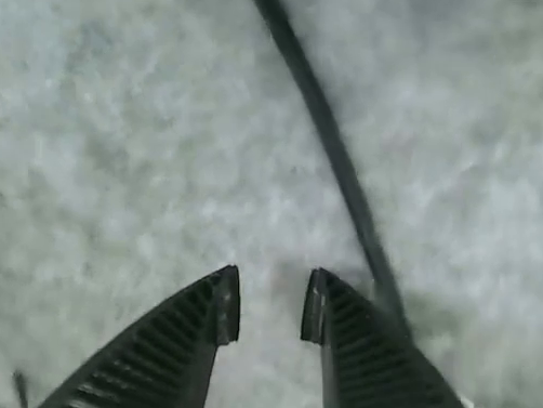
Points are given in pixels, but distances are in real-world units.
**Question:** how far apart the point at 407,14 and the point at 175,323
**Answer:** 8.0 centimetres

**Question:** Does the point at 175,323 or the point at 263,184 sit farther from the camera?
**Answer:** The point at 263,184

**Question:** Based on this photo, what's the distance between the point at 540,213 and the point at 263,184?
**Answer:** 6.6 centimetres

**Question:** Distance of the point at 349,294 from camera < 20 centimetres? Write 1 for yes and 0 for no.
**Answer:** 1

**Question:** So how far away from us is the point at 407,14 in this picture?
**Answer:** 9.9 centimetres

